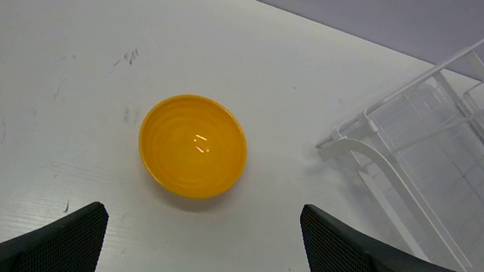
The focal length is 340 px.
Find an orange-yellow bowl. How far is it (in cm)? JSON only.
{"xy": [192, 141], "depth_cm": 41.7}
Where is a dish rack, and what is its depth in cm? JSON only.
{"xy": [420, 146], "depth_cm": 55.3}
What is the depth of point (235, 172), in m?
0.398
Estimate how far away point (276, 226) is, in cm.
44.2
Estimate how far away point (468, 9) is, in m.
0.523
